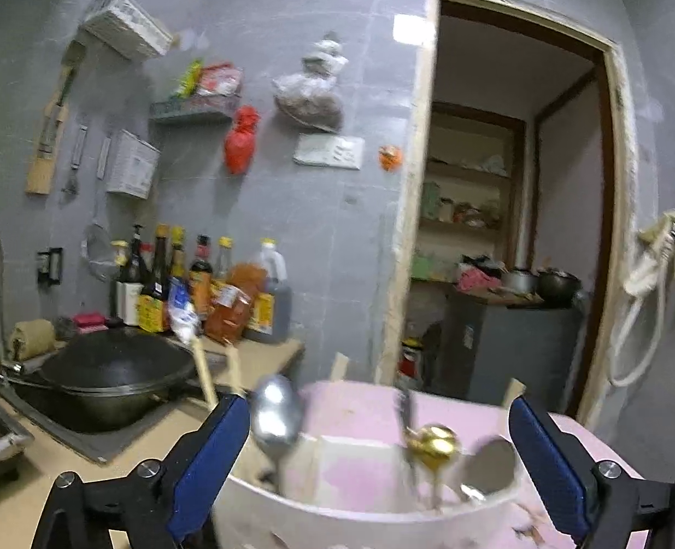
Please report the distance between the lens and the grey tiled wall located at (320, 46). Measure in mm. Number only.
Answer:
777
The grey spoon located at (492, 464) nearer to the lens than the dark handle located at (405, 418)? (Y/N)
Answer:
Y.
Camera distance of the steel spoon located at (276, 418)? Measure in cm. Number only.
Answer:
20.5
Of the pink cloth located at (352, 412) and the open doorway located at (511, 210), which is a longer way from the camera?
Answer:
open doorway
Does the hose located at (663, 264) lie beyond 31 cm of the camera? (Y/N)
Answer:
Y.
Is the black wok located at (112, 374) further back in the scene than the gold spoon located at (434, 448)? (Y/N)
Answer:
Y.
